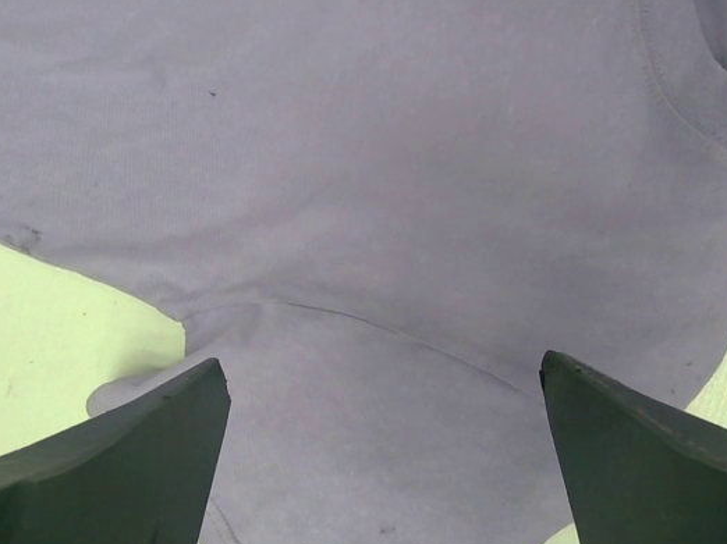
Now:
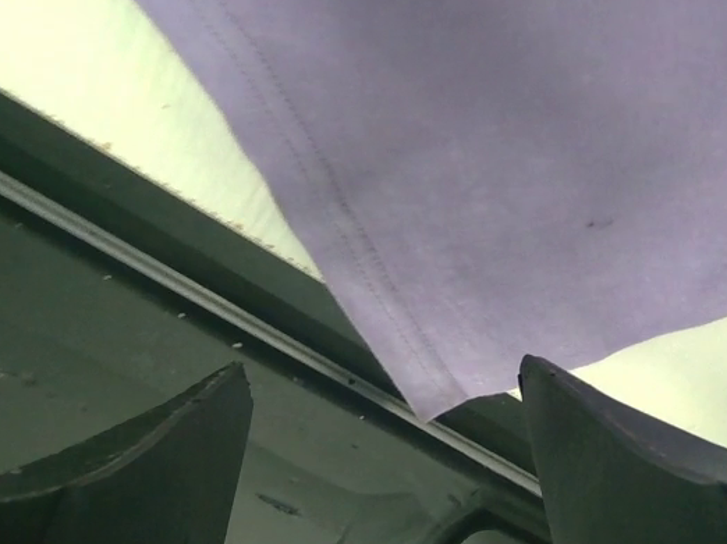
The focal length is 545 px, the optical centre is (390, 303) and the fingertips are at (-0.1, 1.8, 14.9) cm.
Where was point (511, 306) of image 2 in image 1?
out of view
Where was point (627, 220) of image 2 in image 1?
[403, 525]
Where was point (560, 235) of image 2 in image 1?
[367, 542]
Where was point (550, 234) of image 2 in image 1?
[361, 542]
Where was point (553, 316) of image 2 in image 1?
out of view
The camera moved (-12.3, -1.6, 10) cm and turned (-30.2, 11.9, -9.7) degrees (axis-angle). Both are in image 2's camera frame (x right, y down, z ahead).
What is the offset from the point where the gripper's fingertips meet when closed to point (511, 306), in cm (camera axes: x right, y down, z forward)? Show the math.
In image 1: out of view, so can't triangulate
Estimated depth: about 17.6 cm
Right of the camera = (x - centre x) * depth / focal length = (511 - 390) * 17.6 / 545 = 3.9 cm
Down from the camera = (y - centre y) * depth / focal length = (306 - 303) * 17.6 / 545 = 0.1 cm
Offset = (right, down, depth) - fingertips = (3.9, 0.1, 17.6) - (-0.1, 1.8, 14.9) = (4.0, -1.7, 2.7) cm
Between the fingers? no
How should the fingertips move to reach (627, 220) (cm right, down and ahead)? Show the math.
In image 1: (403, 525)
Lens distortion: small
With the camera's turn undone = (403, 525) rotated by (30.2, -11.9, 9.7) degrees = (277, 217)
Disparity in x = 277 - 627 = -350 px
Pixels from centre = 277 - 390 = -113 px
Depth = (focal length * move right - pixels from centre * move ahead) / disparity = (545 * (-12.3) - (-113) * 10) / (-350) = (-6703.5 - (-1130)) / (-350) = -5573.5 / (-350) = 15.9 cm
Right of the camera = (x - centre x) * depth / focal length = (627 - 390) * 15.9 / 545 = 6.9 cm
Down from the camera = (y - centre y) * depth / focal length = (220 - 303) * 15.9 / 545 = -2.4 cm
Offset = (right, down, depth) - fingertips = (6.9, -2.4, 15.9) - (-0.1, 1.8, 14.9) = (7.0, -4.2, 1.0) cm
Between the fingers? no
